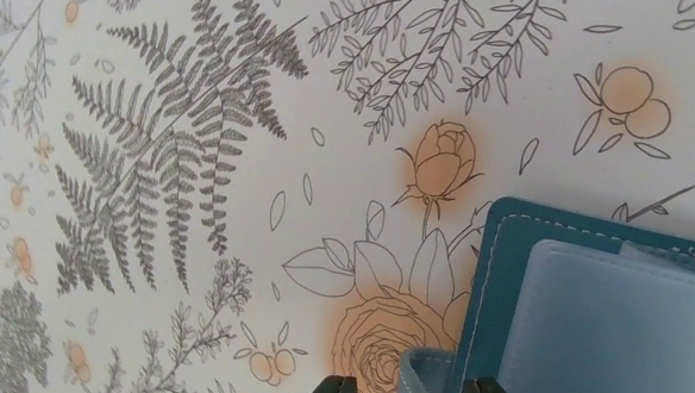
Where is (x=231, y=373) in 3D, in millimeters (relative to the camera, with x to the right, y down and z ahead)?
(-38, 58, 171)

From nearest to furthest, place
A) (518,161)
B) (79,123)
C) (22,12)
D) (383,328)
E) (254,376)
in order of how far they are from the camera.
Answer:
(518,161) → (383,328) → (254,376) → (79,123) → (22,12)

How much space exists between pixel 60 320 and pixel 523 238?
206 mm

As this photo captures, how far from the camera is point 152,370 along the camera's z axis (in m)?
0.20

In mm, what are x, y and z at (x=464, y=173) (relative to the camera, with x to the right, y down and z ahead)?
(29, -6, 123)

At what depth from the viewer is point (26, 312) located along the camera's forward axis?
0.25 metres

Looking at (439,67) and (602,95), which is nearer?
(602,95)

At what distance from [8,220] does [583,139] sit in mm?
253

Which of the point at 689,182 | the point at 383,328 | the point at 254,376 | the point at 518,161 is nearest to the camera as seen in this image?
the point at 689,182

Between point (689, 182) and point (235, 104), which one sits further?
point (235, 104)

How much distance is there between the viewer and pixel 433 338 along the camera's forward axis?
0.13m

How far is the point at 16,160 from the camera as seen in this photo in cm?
24.7

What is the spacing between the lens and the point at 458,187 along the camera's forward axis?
0.12 metres

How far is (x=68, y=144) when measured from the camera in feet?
0.73

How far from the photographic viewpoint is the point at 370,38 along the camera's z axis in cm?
13.8

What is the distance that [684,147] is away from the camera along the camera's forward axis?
9.6 centimetres

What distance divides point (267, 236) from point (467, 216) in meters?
0.07

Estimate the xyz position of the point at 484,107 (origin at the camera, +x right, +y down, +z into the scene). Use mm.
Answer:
(33, -21, 120)

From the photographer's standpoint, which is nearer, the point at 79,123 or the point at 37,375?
the point at 79,123

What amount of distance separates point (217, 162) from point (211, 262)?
0.03m

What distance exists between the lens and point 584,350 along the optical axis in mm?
103

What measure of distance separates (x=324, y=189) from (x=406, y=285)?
0.119 ft
